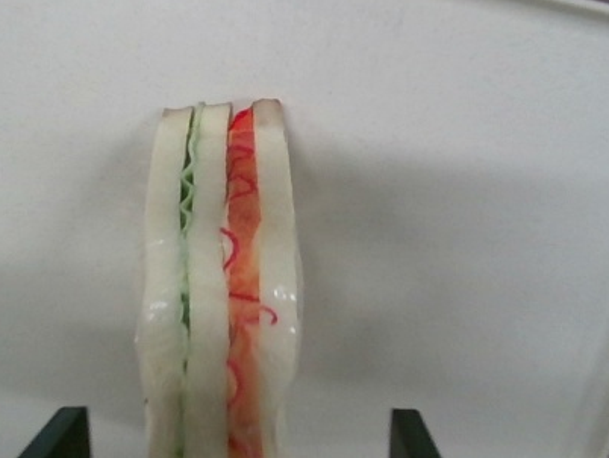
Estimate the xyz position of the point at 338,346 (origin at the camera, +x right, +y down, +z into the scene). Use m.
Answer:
(0.015, 0.054, 0.268)

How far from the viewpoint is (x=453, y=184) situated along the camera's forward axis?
0.251m

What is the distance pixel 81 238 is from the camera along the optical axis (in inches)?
9.46

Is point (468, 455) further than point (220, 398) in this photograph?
Yes

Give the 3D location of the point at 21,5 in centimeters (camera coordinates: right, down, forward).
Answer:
(-10.4, -8.2, 21.3)

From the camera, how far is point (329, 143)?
240 millimetres

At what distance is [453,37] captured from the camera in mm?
233

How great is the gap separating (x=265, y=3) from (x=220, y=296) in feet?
0.378

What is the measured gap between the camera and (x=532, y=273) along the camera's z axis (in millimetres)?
267

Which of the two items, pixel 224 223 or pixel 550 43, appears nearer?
pixel 224 223

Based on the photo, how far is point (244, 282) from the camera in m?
0.179

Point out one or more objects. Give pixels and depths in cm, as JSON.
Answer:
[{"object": "cream tray", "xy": [480, 137], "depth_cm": 24.6}, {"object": "sandwich", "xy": [218, 319], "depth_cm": 17.4}]

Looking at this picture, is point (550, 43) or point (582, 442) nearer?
point (550, 43)

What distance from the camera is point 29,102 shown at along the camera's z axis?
0.223 m

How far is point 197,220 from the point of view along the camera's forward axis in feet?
0.628

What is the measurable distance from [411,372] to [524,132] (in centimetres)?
11.8

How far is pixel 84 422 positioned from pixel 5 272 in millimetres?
120

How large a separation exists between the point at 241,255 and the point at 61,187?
3.77 inches
